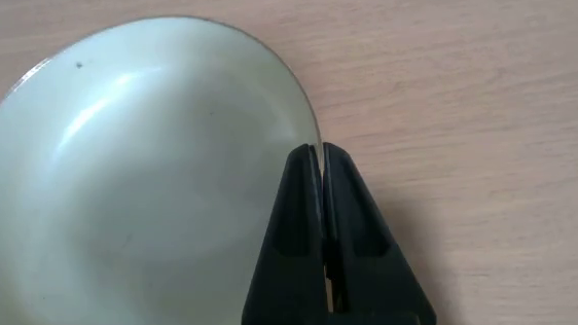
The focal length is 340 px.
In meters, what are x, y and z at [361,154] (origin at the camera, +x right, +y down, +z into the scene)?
(0.036, -0.004, 0.164)

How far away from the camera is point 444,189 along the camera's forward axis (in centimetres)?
14.7

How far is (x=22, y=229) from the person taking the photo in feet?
0.526

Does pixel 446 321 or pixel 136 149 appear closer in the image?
pixel 446 321

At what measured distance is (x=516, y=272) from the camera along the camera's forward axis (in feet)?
0.413

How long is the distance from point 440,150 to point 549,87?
6.3cm

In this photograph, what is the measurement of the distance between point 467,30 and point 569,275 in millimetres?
134

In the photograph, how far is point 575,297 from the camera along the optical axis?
0.388ft

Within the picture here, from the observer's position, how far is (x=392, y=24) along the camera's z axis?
0.202 m

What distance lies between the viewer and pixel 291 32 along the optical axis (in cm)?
21.8

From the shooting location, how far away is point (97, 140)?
174 millimetres

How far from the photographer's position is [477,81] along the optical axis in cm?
17.0

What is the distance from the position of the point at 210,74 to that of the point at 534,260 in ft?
0.534

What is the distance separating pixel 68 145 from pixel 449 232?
0.620ft

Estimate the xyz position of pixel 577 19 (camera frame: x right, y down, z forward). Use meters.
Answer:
(0.154, -0.076, 0.174)

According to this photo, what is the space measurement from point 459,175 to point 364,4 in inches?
5.14

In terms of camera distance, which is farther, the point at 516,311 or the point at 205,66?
the point at 205,66

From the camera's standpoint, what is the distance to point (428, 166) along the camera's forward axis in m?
0.154

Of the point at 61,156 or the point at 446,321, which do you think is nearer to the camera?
the point at 446,321

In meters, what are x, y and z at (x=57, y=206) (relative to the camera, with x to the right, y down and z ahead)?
(-0.115, 0.022, 0.166)

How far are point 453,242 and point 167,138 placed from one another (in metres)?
0.142
